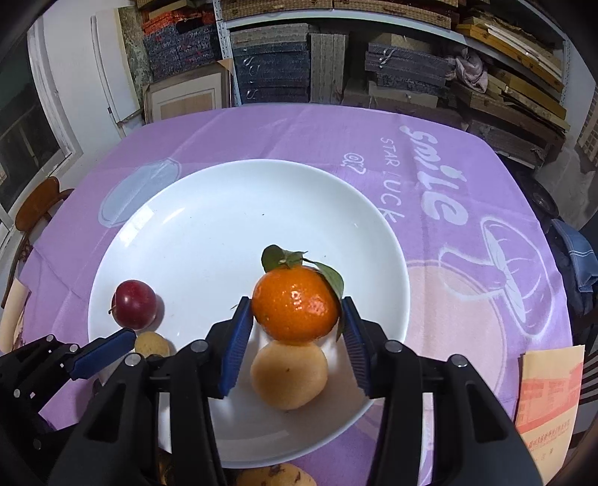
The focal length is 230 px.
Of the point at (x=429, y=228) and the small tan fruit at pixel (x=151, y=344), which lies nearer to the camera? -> small tan fruit at pixel (x=151, y=344)
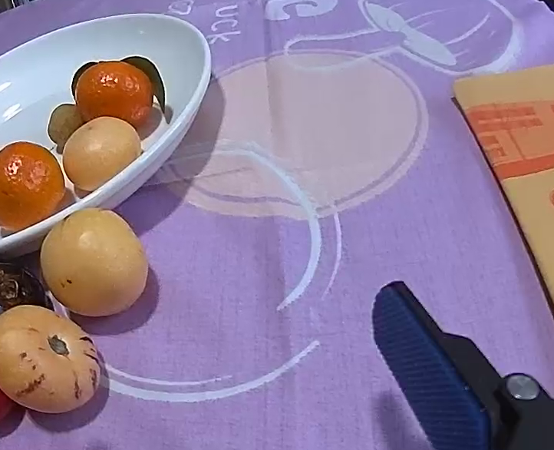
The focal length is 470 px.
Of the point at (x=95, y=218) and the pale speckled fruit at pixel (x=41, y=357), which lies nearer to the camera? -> pale speckled fruit at pixel (x=41, y=357)
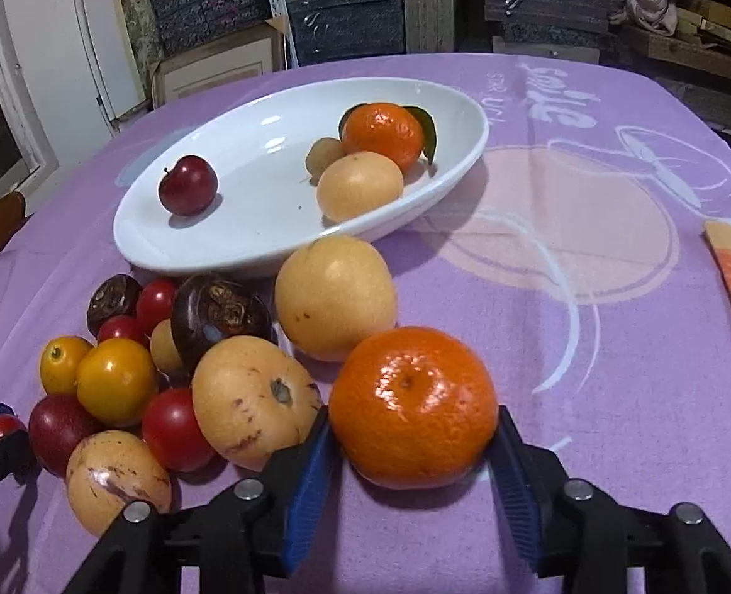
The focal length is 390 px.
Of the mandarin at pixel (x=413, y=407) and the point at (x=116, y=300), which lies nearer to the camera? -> mandarin at pixel (x=413, y=407)
